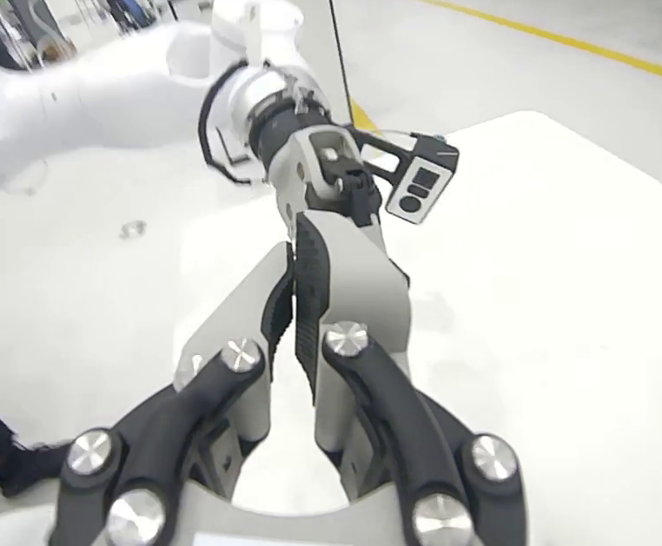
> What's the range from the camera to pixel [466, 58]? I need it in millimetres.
2786 millimetres
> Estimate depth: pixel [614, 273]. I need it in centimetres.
42 centimetres
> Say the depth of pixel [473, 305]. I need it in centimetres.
43 centimetres
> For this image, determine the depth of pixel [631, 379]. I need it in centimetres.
34 centimetres
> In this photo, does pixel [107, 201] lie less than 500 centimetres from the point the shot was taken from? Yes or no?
yes
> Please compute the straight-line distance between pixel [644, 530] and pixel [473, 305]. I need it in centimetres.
21 centimetres
